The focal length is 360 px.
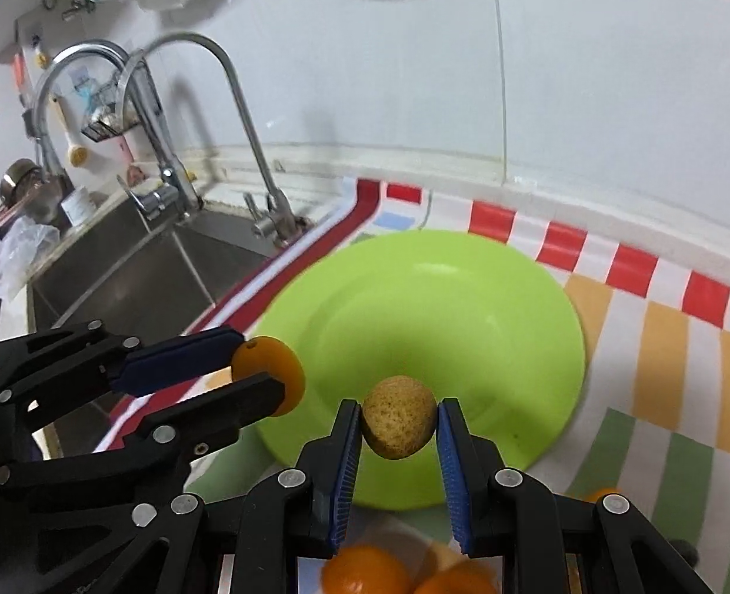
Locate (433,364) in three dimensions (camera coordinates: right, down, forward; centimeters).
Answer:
(4.2, 4.2, 22.1)

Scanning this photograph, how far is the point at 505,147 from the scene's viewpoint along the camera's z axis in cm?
27.7

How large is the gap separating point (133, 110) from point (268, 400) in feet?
2.365

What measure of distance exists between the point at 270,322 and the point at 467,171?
0.219 metres

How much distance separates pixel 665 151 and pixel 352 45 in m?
0.292

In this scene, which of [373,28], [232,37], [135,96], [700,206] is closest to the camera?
[700,206]

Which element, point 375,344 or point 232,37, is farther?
point 232,37

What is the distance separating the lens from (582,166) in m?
0.242

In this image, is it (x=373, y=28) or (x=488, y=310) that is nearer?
(x=488, y=310)

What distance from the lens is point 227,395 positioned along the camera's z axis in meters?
0.113

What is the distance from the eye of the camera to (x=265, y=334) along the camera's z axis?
0.831ft

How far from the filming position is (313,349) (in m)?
0.249

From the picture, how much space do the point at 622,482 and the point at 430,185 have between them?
29.5 centimetres

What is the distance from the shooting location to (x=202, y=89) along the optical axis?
1.540ft

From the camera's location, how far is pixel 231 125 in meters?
0.492

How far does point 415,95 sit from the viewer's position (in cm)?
29.5

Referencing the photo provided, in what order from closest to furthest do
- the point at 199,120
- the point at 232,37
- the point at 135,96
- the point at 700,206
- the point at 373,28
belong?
1. the point at 700,206
2. the point at 373,28
3. the point at 232,37
4. the point at 135,96
5. the point at 199,120

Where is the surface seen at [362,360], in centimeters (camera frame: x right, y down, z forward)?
(-0.2, 4.1, 23.5)

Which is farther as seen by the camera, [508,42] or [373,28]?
[373,28]

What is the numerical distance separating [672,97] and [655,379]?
0.199m

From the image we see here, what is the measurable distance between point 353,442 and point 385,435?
0.044ft

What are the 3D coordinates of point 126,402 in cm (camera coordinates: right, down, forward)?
(-21.1, 8.8, 25.7)

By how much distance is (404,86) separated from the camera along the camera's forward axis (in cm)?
29.5
